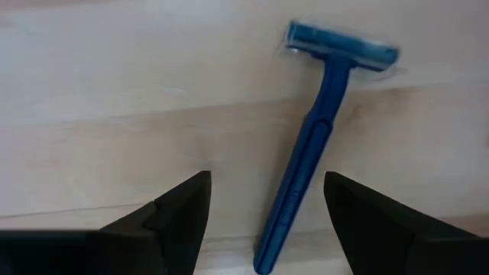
the blue razor at pixel x=306, y=161 lateral side: right
distance from camera to the blue razor at pixel x=306, y=161: 10.0 cm
